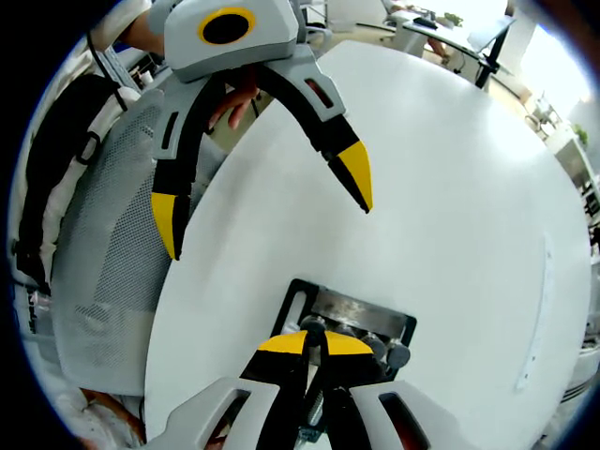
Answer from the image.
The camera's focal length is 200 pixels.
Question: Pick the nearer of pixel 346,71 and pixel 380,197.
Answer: pixel 380,197

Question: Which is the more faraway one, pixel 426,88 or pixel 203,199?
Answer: pixel 426,88

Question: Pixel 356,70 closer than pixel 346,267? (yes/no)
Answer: no

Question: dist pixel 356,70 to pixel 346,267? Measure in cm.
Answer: about 41.2 cm

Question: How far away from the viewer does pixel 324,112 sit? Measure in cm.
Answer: about 11.0 cm

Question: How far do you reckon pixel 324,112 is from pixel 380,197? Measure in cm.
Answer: about 13.8 cm

